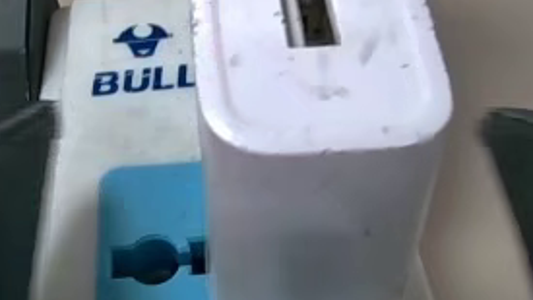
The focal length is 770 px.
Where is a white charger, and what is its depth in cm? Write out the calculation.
Pixel: (318, 122)
Endpoints: (202, 149), (444, 131)
Apparent size = √((444 - 202)² + (149 - 131)²) = 243 px
Actual size ≈ 2.3 cm
Depth = focal length · actual size / apparent size = 770 · 2.3 / 243 = 7.3 cm
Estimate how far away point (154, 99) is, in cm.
12.9
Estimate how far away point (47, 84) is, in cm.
13.5
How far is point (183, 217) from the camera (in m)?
0.111
